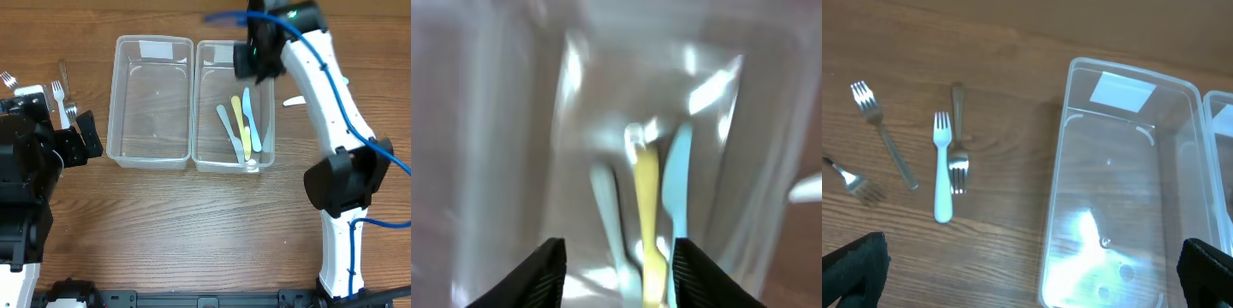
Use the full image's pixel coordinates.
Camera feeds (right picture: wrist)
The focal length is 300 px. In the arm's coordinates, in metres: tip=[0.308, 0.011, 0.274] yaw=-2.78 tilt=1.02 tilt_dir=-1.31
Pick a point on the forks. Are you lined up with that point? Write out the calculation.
Forks: at (942, 164)
Spot straight below the gripper: (992, 304)
Offset right in the picture ≈ -0.079 m
Offset up in the picture ≈ 0.165 m
Picture right, in the arm's axes = (cos(yaw), sin(yaw)) = (cos(-2.78), sin(-2.78)) = (-0.935, -0.354)
Picture up, in the arm's axes = (-sin(yaw), cos(yaw)) = (0.354, -0.935)
Move = offset right × picture right + offset up × picture up = -0.079 × (-0.935, -0.354) + 0.165 × (0.354, -0.935) = (0.132, -0.126) m
New position = tip + move = (0.308, 0.011) + (0.132, -0.126) = (0.440, -0.115) m
Length of the move = √(0.132² + (-0.126)²) = 0.182 m
Lined up (within 0.02 m)? 0.182 ≥ 0.02, so no
